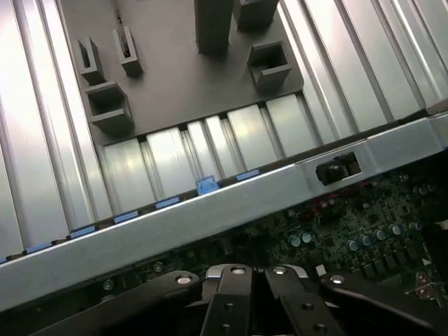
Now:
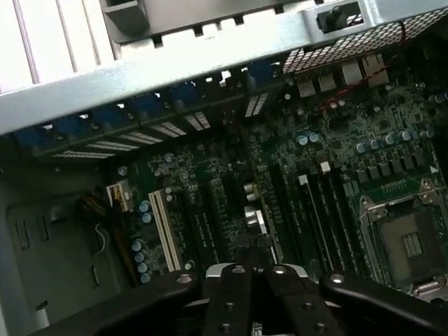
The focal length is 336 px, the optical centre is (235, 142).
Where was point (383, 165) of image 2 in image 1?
[377, 261]
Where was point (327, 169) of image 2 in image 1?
[323, 273]
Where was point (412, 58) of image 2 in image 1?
hidden
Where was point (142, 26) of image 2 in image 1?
[128, 128]
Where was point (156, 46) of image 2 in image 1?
[141, 145]
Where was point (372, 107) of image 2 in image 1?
[361, 203]
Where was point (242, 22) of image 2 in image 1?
[226, 118]
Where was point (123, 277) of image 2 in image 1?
out of view
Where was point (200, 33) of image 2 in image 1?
[185, 130]
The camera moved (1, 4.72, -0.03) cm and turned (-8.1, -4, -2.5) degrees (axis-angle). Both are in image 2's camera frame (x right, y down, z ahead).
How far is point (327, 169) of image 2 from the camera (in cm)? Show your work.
Match in image 1: (323, 273)
Lens distortion: small
Corrected for the turn = (323, 273) rotated by (8.1, 4, 2.5) degrees = (339, 227)
Shift in y = 227 - 169 = 58 px
Pixels from centre = 227 - 142 = 85 px
Depth = (focal length * move down - pixels from centre * move ahead) / shift = (336 * 4.72 - 85 * (-0.03)) / 58 = (1585.92 - (-2.55)) / 58 = 1588.47 / 58 = 27.4 cm
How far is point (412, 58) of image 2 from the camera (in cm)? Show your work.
Match in image 1: hidden, so can't triangulate
Depth by eye ~ 29.5 cm
